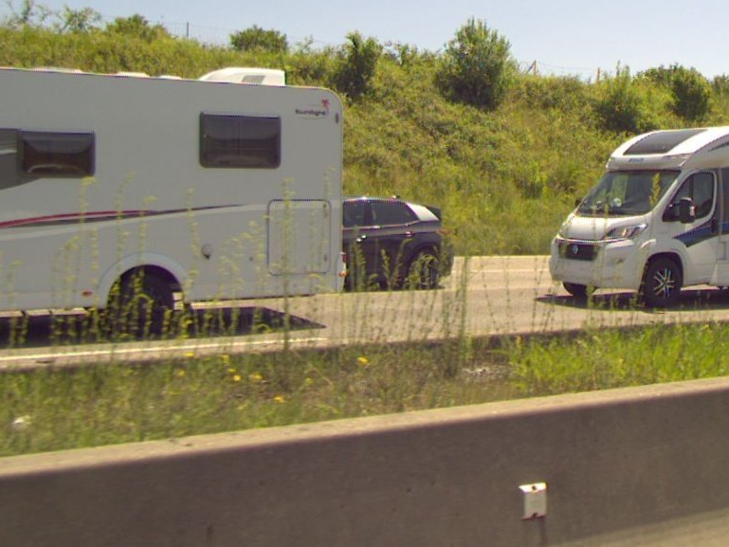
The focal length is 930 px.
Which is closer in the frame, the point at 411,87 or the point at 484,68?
the point at 411,87

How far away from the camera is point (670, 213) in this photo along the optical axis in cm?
1387

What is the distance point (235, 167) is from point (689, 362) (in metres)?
7.51

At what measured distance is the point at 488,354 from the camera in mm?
4851

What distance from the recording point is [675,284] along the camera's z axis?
13913mm

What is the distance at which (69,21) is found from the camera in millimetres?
33808

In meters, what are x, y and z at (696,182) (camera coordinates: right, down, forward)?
(5.30, -1.39, 14.54)

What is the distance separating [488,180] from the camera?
107ft

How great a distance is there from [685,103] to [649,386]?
43187 mm

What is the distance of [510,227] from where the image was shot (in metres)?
27.7

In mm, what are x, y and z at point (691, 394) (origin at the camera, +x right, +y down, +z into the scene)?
(1179, 419, 3339)

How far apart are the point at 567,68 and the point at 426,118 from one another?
428 inches

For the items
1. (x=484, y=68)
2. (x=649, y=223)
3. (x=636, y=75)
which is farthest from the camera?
(x=636, y=75)

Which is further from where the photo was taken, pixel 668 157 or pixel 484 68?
pixel 484 68

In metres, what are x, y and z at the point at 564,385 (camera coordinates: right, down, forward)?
(0.83, 0.44, 3.85)

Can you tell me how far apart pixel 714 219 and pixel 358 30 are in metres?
23.4

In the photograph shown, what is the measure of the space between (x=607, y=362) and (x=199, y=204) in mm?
7221

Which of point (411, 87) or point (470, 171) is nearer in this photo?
point (470, 171)

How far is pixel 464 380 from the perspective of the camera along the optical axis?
4.05m

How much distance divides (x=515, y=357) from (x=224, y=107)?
22.9 ft

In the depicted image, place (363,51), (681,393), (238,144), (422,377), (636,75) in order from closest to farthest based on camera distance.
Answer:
(681,393), (422,377), (238,144), (363,51), (636,75)

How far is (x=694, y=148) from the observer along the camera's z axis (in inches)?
553

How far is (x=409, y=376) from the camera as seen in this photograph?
13.0 feet
